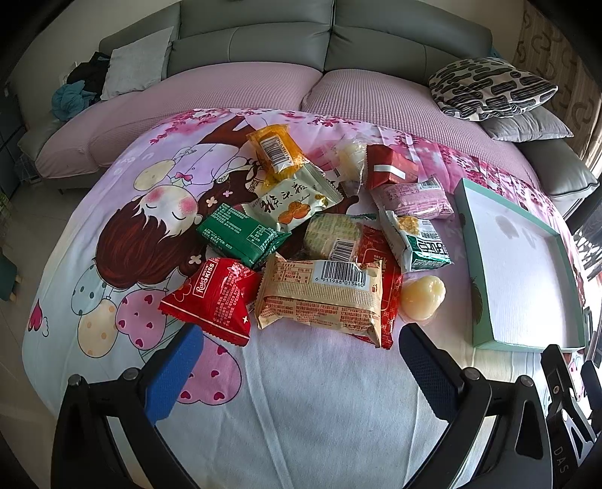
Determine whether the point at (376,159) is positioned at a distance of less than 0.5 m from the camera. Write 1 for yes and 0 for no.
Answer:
1
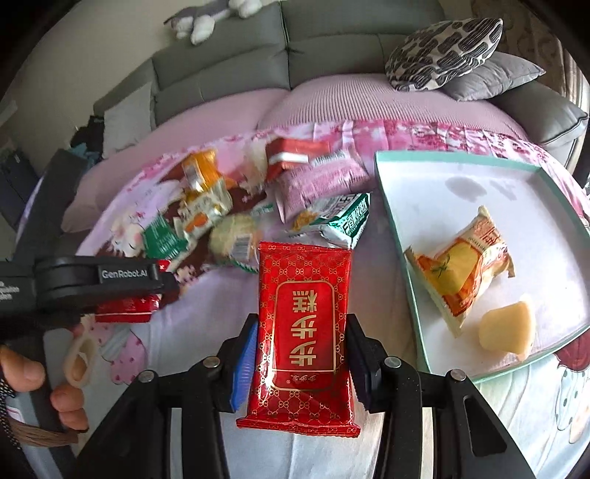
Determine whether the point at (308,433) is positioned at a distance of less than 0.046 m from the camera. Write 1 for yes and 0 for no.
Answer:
0
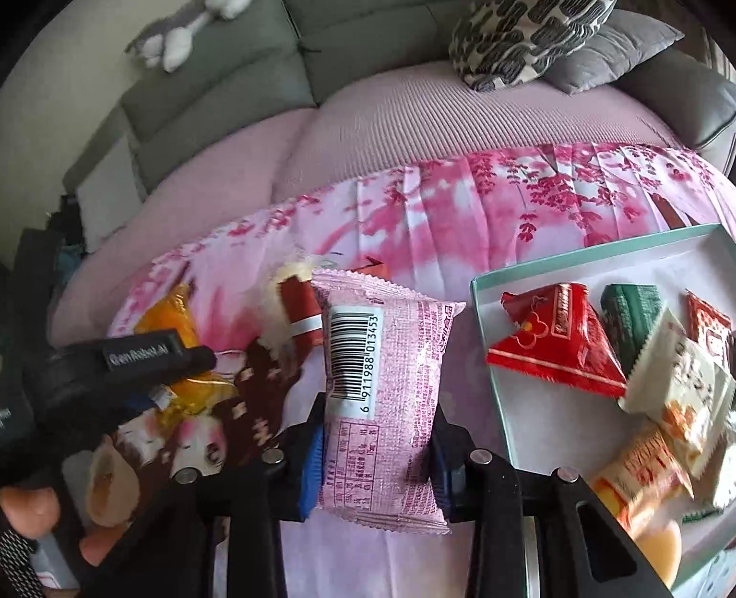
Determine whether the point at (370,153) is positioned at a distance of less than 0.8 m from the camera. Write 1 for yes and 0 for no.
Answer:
1
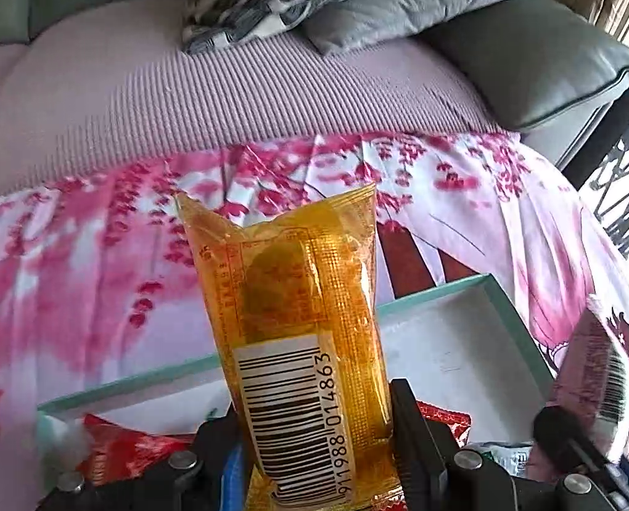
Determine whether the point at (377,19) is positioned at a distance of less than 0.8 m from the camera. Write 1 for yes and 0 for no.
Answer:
1
